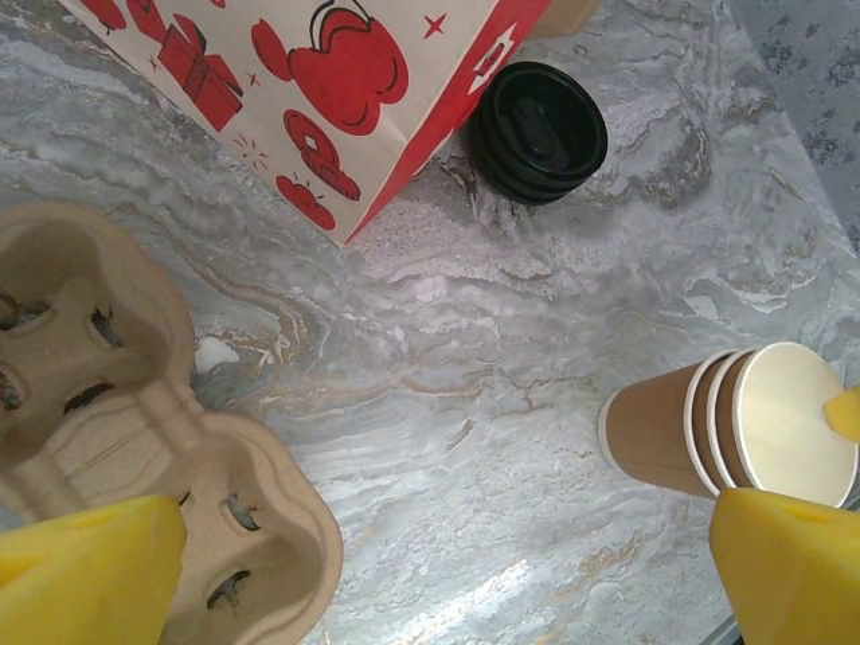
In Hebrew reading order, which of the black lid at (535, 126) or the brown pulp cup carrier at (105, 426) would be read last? The brown pulp cup carrier
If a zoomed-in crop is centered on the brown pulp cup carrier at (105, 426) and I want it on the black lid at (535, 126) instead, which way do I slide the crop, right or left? Right
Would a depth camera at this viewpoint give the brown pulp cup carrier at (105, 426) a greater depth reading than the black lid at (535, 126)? No
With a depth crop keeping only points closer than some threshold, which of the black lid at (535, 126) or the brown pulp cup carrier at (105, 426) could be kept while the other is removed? The brown pulp cup carrier
